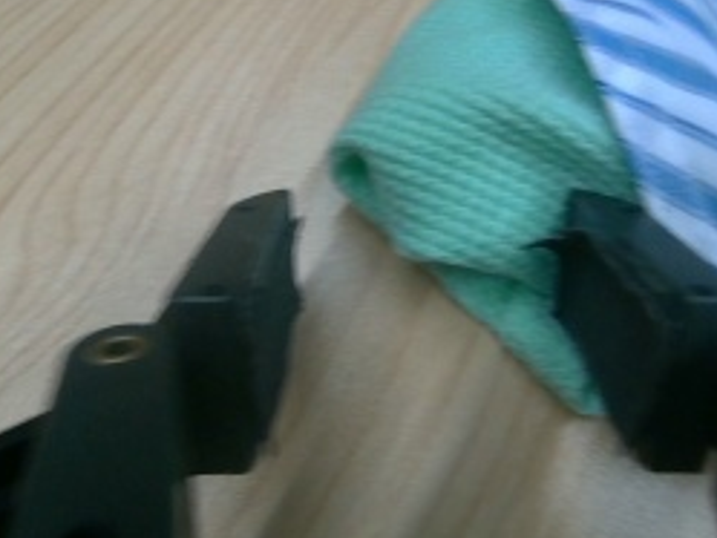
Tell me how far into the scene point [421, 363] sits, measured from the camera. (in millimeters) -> 106 millimeters
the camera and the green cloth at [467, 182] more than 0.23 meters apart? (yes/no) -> no
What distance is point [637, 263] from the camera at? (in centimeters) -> 7.5 centimeters
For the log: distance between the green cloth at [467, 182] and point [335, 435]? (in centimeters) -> 4.6 centimeters
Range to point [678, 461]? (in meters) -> 0.076 meters
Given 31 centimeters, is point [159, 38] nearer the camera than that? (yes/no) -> yes
